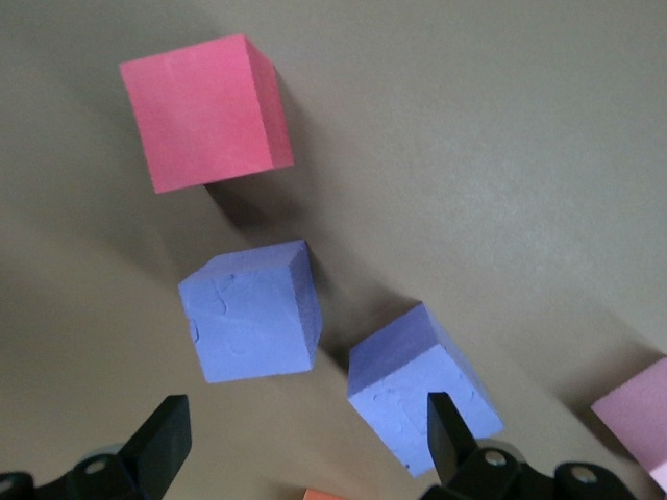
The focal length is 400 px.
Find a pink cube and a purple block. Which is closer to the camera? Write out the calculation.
Pink cube: at (204, 99), depth ≈ 18.0 cm
Purple block: at (411, 359), depth ≈ 20.8 cm
Depths: 18.0 < 20.8
Answer: pink cube
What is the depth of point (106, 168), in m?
0.249
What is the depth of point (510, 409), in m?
0.275
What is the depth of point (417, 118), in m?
0.232
